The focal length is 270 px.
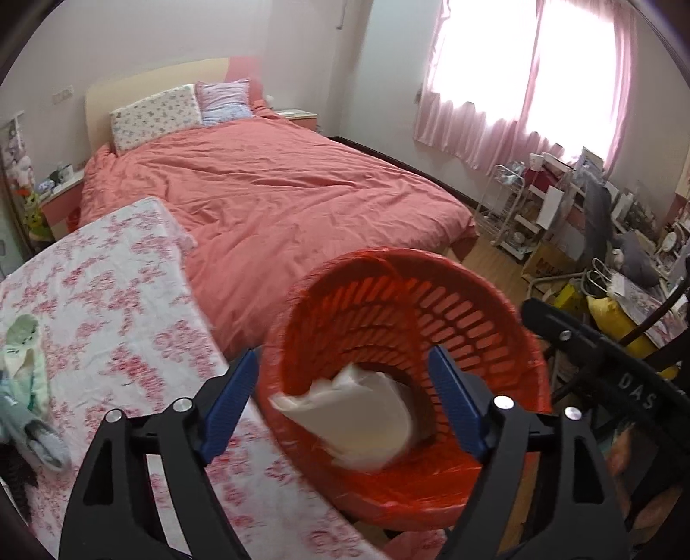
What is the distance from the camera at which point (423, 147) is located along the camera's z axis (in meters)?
2.268

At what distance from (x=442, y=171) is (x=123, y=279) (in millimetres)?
2589

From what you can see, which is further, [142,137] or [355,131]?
[355,131]

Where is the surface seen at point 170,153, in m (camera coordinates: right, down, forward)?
(-0.985, -0.727, 1.144)

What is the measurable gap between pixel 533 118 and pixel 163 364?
2.416 metres

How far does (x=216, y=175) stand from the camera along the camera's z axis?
0.985m

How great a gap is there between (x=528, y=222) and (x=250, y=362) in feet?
6.543

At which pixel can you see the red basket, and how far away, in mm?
(487, 302), 286 mm

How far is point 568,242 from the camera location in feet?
4.209

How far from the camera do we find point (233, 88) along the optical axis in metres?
1.583

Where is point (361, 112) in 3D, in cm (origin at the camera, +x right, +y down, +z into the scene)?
(19.2, -187.4, 252.3)

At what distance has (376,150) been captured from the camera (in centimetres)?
265.2

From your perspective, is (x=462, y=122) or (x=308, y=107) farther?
(x=308, y=107)

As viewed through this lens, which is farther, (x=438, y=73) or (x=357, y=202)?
(x=438, y=73)

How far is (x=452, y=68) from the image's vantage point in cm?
162.2

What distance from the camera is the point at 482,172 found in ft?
6.284

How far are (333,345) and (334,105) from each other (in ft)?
10.022

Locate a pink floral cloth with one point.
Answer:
[112, 302]

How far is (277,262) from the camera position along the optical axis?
0.615m

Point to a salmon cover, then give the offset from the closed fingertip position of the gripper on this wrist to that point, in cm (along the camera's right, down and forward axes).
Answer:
(276,190), offset (-24.5, -36.9, 78.3)
